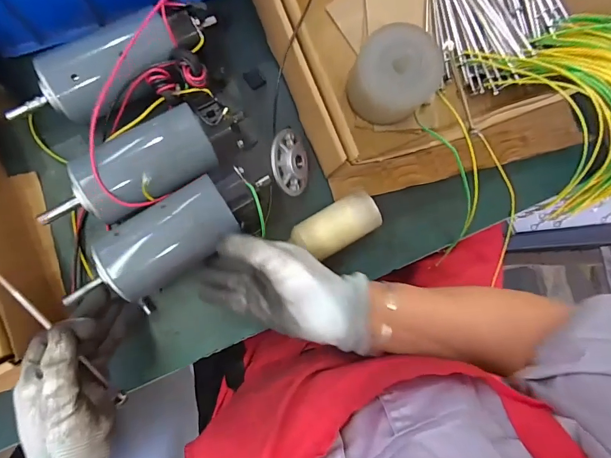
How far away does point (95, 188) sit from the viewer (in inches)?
13.69

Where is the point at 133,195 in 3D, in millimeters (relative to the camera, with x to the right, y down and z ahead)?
(-168, -33, 357)

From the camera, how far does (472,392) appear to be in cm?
24.6

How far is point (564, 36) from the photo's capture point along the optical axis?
441mm

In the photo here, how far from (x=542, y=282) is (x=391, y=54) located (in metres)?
1.006

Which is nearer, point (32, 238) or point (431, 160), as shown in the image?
point (32, 238)

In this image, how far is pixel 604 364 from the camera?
25.6 centimetres

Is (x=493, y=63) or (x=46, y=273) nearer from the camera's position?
(x=46, y=273)

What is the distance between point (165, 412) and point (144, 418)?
5.7cm

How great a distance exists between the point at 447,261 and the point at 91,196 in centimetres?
45.5

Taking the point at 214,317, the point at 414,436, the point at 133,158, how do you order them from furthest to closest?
1. the point at 214,317
2. the point at 133,158
3. the point at 414,436

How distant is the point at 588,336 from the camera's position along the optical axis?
0.272 metres

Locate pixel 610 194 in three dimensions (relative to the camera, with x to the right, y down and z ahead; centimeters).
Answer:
(38.1, -4.3, 49.5)

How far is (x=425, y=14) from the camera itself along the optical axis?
457mm

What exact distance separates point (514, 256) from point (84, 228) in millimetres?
746

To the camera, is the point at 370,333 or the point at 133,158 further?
the point at 133,158

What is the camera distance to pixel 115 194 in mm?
346

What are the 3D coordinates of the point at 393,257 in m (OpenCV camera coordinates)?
(0.103, 0.034, 0.454)

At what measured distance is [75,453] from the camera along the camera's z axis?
268mm

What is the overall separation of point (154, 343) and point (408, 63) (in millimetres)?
402

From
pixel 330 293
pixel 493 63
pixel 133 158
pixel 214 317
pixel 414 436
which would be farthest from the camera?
pixel 493 63

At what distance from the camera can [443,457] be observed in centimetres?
20.1

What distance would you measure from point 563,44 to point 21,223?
2.062ft
